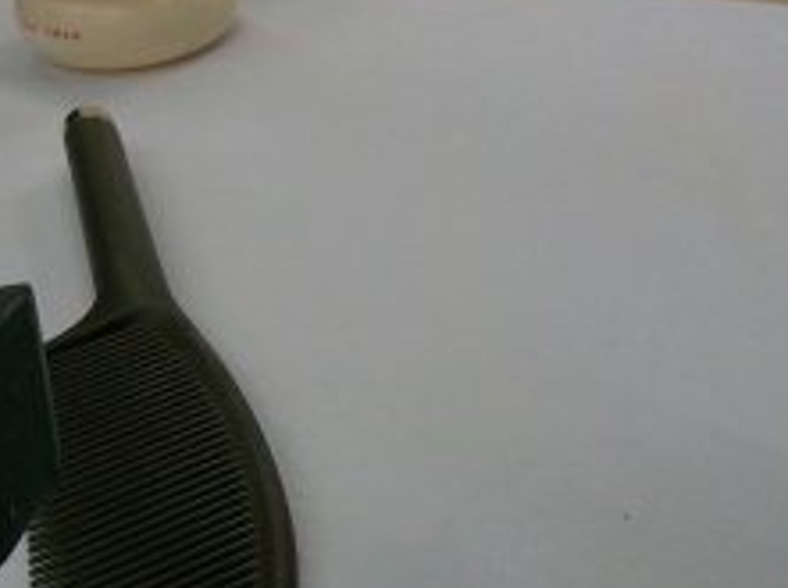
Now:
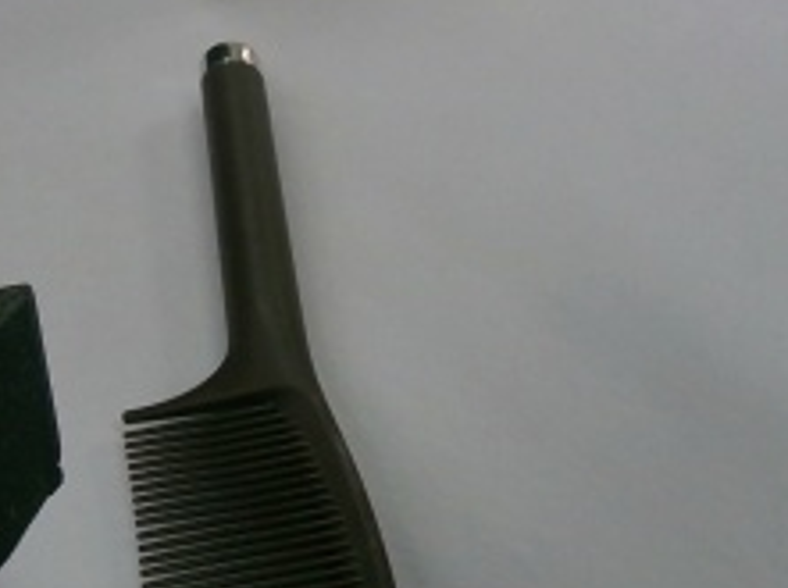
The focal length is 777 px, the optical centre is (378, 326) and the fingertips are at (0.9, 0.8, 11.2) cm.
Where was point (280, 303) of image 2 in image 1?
[139, 259]
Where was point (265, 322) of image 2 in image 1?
[123, 268]
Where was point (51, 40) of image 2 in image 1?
out of view
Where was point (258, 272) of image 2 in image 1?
[117, 241]
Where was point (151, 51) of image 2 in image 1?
[21, 146]
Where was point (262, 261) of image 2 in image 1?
[120, 234]
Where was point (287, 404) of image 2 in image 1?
[151, 322]
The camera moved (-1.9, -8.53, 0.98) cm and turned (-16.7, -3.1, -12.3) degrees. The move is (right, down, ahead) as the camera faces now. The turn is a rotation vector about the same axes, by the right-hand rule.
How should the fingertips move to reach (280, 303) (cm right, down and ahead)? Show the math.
In image 1: (139, 259)
Lens distortion: small
With the camera's turn undone = (139, 259) rotated by (16.7, 3.1, 12.3) degrees = (213, -28)
Parallax in y = -28 - 303 = -331 px
Pixels from centre = -28 - 326 = -354 px
Depth = (focal length · move down - pixels from centre · move ahead) / parallax = (777 · (-8.53) - (-354) · 0.98) / (-331) = (-6627.81 - (-346.92)) / (-331) = -6280.89 / (-331) = 19.0 cm
Right of the camera = (x - centre x) · depth / focal length = (280 - 378) · 19.0 / 777 = -2.4 cm
Down from the camera = (y - centre y) · depth / focal length = (303 - 326) · 19.0 / 777 = -0.6 cm
From the fingertips = (right, down, depth) - fingertips = (-2.4, -0.6, 19.0) - (0.9, 0.8, 11.2) = (-3.3, -1.4, 7.8) cm
Between the fingers? no
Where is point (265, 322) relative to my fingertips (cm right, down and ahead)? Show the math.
In image 1: (123, 268)
Lens distortion: small
With the camera's turn undone = (123, 268) rotated by (16.7, 3.1, 12.3) degrees = (195, -21)
Parallax in y = -21 - 322 = -343 px
Pixels from centre = -21 - 326 = -347 px
Depth = (focal length · move down - pixels from centre · move ahead) / parallax = (777 · (-8.53) - (-347) · 0.98) / (-343) = (-6627.81 - (-340.06)) / (-343) = -6287.75 / (-343) = 18.3 cm
Right of the camera = (x - centre x) · depth / focal length = (265 - 378) · 18.3 / 777 = -2.7 cm
Down from the camera = (y - centre y) · depth / focal length = (322 - 326) · 18.3 / 777 = -0.1 cm
From the fingertips = (right, down, depth) - fingertips = (-2.7, -0.1, 18.3) - (0.9, 0.8, 11.2) = (-3.6, -0.9, 7.1) cm
Between the fingers? no
